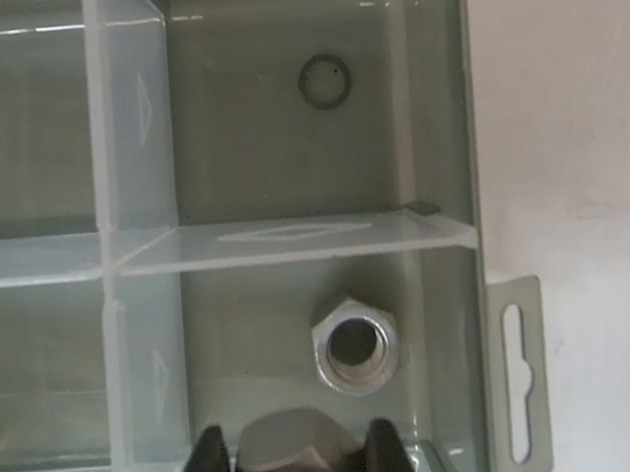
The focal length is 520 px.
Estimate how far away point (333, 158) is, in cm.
15.4
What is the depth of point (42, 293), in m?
0.153
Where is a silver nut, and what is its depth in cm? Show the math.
Location: (358, 342)
Endpoints: (356, 299), (356, 395)
Apparent size = 395 − 299 = 96 px
Real size ≈ 2.6 cm
Depth = focal length × real size ÷ apparent size = 520 × 2.6 ÷ 96 = 14.1 cm
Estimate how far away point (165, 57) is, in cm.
14.9
